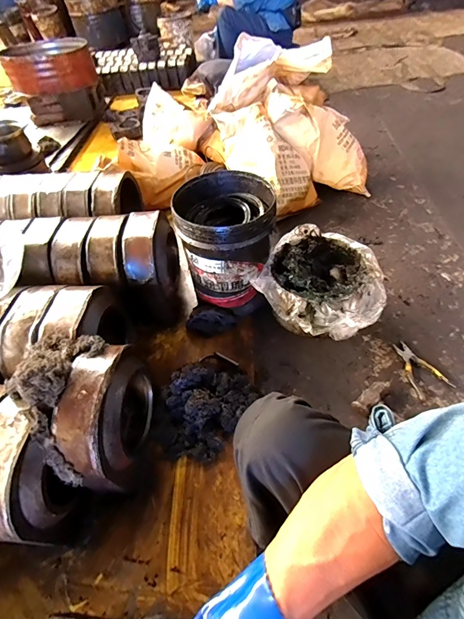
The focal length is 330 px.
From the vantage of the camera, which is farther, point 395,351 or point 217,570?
point 395,351

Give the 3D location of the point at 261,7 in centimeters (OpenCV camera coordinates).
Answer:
(19.2, -197.0, 217.7)

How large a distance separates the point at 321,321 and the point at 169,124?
136.3cm

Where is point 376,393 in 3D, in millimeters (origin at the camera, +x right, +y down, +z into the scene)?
(378, 220, 875)

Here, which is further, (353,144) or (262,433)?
(353,144)

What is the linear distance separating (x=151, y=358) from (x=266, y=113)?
108.8 centimetres

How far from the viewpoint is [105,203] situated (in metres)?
1.15

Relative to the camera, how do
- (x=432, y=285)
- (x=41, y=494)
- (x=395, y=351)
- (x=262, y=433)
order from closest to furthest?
(x=262, y=433), (x=41, y=494), (x=395, y=351), (x=432, y=285)

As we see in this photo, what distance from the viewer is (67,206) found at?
1153mm

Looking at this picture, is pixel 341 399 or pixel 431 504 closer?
pixel 431 504

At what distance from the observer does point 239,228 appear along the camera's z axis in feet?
2.81

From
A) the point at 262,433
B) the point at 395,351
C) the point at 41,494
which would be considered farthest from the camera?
the point at 395,351

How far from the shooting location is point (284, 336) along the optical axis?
1076mm

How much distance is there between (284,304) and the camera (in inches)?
37.39

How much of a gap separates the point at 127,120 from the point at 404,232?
6.221ft

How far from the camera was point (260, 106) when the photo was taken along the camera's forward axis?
1.37 meters

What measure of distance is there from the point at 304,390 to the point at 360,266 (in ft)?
1.34

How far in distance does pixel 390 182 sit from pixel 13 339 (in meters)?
1.67

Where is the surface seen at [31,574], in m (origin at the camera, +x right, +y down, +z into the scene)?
(-0.430, 0.569, 0.717)

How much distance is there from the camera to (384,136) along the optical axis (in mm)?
1859

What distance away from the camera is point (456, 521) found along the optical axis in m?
0.26

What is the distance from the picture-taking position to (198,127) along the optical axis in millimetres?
1689

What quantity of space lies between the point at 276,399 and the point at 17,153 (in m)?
1.82
